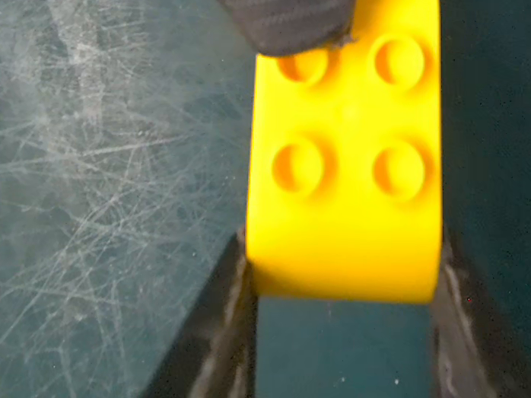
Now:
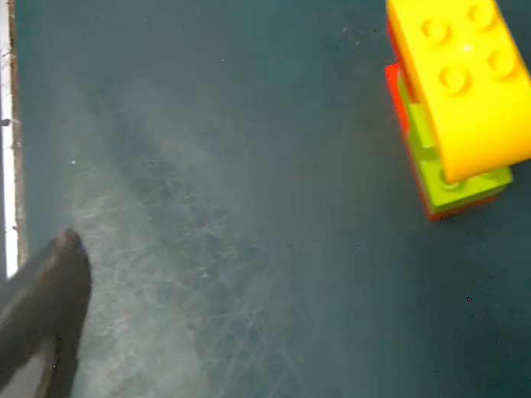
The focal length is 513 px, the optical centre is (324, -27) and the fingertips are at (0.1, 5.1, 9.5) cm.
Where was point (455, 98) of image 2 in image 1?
[298, 206]
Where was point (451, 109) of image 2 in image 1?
[283, 227]
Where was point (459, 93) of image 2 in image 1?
[309, 197]
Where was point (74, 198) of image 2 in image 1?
out of view
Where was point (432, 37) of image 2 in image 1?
[301, 79]
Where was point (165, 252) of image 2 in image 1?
out of view
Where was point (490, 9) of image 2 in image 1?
[420, 50]
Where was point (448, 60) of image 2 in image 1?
[309, 123]
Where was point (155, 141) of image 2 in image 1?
out of view
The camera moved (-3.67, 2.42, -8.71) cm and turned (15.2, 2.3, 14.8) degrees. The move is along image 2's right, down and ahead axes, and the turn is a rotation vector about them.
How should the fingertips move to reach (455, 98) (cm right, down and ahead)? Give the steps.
Match in image 1: (298, 206)
Lens distortion: small
Corrected for the turn = (298, 206) rotated by (-15.2, -2.3, -14.8) degrees = (362, 398)
Parallax in y = 398 - 98 = 300 px
Pixels from centre = 398 - (-27) = 425 px
Depth = (focal length × move down - pixels from centre × move ahead) / parallax = (513 × 2.42 - 425 × (-8.71)) / 300 = (1241.46 - (-3701.75)) / 300 = 4943.21 / 300 = 16.5 cm
Right of the camera ≈ 4.2 cm
Down from the camera ≈ 3.7 cm
From the fingertips = (right, down, depth) - fingertips = (4.2, 3.7, 16.5) - (0.1, 5.1, 9.5) = (4.1, -1.4, 7.0) cm
Between the fingers? no
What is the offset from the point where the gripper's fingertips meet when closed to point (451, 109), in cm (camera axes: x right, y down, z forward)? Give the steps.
Match in image 1: (283, 227)
Lens distortion: small
Corrected for the turn = (283, 227) rotated by (-15.2, -2.3, -14.8) degrees = (352, 432)
Parallax in y = 432 - 109 = 323 px
Pixels from centre = 432 - (-27) = 459 px
Depth = (focal length × move down - pixels from centre × move ahead) / parallax = (513 × 2.42 - 459 × (-8.71)) / 323 = (1241.46 - (-3997.89)) / 323 = 5239.35 / 323 = 16.2 cm
Right of the camera ≈ 4.0 cm
Down from the camera ≈ 4.0 cm
From the fingertips = (right, down, depth) - fingertips = (4.0, 4.0, 16.2) - (0.1, 5.1, 9.5) = (3.9, -1.1, 6.7) cm
Between the fingers? no
